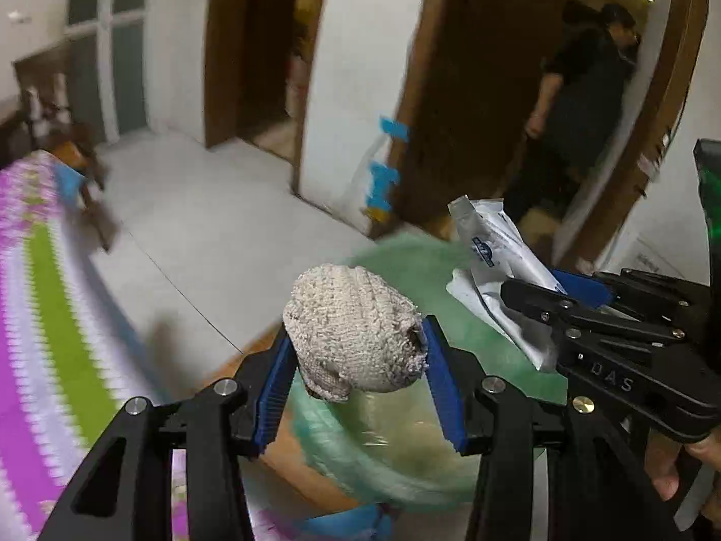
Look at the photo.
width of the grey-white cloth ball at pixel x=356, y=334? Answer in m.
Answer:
Roughly 0.043 metres.
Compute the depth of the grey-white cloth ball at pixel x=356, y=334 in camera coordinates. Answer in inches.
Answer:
Roughly 3.6 inches.
